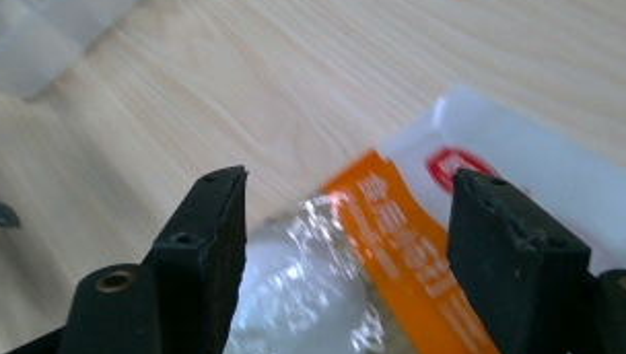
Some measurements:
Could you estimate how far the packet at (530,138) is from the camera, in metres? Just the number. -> 0.205
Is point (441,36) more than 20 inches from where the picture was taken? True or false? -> false
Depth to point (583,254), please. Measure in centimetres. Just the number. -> 6.9
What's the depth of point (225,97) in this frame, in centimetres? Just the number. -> 26.8
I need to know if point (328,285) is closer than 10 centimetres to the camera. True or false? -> false
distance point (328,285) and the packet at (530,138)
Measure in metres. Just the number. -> 0.113
